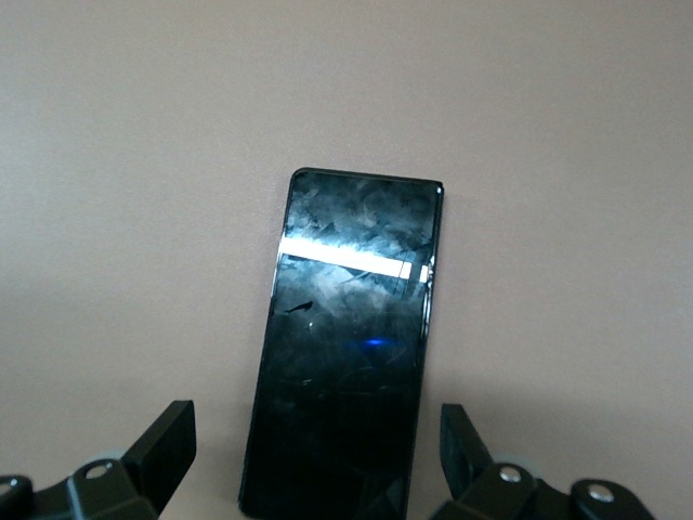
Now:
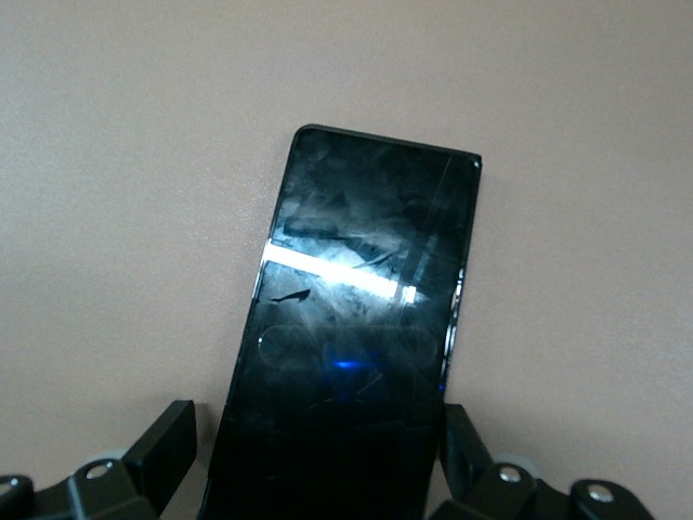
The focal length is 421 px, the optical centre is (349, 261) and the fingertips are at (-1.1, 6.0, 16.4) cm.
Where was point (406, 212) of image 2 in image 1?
[384, 234]
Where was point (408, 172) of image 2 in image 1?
[384, 201]
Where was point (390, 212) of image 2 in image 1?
[371, 235]
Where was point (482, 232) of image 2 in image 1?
[448, 241]
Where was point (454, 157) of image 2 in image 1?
[420, 185]
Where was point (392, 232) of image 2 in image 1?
[373, 251]
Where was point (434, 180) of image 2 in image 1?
[405, 206]
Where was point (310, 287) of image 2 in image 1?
[312, 299]
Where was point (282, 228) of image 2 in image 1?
[287, 254]
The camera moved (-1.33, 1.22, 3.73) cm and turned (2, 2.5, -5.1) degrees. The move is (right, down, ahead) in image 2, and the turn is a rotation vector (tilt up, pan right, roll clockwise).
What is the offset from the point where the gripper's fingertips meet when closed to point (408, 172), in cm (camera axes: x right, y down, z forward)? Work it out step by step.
Match in image 1: (384, 201)
Lens distortion: small
Corrected for the turn = (384, 201) rotated by (-2, -2.5, 5.1) degrees = (370, 219)
Disparity in y = 219 − 172 = 47 px
Pixels from centre = 219 − 261 = -42 px
Depth = (focal length × move down − pixels from centre × move ahead) / disparity = (421 × 1.22 − (-42) × 3.73) / 47 = (513.62 − (-156.66)) / 47 = 670.28 / 47 = 14.3 cm
Right of the camera = (x − centre x) × depth / focal length = (408 − 349) × 14.3 / 421 = 2.0 cm
Down from the camera = (y − centre y) × depth / focal length = (172 − 261) × 14.3 / 421 = -3.0 cm
From the fingertips = (right, down, depth) − fingertips = (2.0, -3.0, 14.3) − (-1.1, 6.0, 16.4) = (3.1, -9.0, -2.1) cm
Between the fingers? no
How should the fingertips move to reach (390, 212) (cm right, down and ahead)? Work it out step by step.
Match in image 1: (371, 235)
Lens distortion: small
Corrected for the turn = (371, 235) rotated by (-2, -2.5, 5.1) degrees = (354, 251)
Disparity in y = 251 − 212 = 39 px
Pixels from centre = 251 − 261 = -10 px
Depth = (focal length × move down − pixels from centre × move ahead) / disparity = (421 × 1.22 − (-10) × 3.73) / 39 = (513.62 − (-37.3)) / 39 = 550.92 / 39 = 14.1 cm
Right of the camera = (x − centre x) × depth / focal length = (390 − 349) × 14.1 / 421 = 1.4 cm
Down from the camera = (y − centre y) × depth / focal length = (212 − 261) × 14.1 / 421 = -1.6 cm
From the fingertips = (right, down, depth) − fingertips = (1.4, -1.6, 14.1) − (-1.1, 6.0, 16.4) = (2.5, -7.6, -2.3) cm
Between the fingers? no
